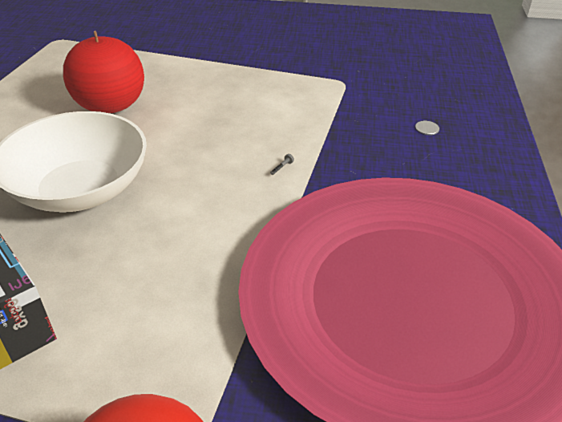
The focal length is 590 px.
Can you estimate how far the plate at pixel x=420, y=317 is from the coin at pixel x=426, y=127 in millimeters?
253 mm
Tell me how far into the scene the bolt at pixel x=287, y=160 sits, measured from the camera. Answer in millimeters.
546 mm
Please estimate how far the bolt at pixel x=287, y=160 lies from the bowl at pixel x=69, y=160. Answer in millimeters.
200 mm
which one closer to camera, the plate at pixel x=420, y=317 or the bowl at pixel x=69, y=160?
The plate
